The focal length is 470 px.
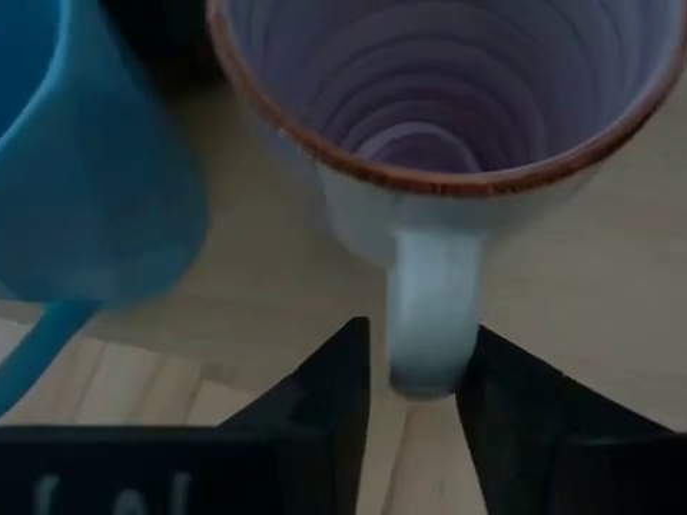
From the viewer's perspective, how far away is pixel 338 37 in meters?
0.099

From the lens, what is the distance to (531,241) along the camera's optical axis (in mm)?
172

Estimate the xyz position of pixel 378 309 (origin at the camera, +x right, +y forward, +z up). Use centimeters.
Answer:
(1.3, 17.0, -1.9)

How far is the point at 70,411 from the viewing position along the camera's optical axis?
1.022 ft

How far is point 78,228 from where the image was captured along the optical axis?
0.351ft

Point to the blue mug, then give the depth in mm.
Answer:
(30, 158), 88 mm

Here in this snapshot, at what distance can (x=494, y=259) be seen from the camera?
0.563ft

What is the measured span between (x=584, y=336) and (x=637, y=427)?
0.377 feet

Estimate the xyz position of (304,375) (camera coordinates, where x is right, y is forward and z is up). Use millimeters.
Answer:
(-6, 75, -19)

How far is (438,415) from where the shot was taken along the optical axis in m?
0.292

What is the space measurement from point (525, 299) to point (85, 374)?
0.289 m

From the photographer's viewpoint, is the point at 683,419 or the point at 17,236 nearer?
the point at 17,236

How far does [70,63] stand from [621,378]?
0.597 feet

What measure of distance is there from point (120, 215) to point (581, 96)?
108 mm

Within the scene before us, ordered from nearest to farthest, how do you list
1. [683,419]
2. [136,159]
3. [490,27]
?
[490,27], [136,159], [683,419]

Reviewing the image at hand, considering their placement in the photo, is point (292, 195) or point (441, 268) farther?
point (292, 195)

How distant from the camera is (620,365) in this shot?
15.7cm

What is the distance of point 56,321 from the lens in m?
0.140
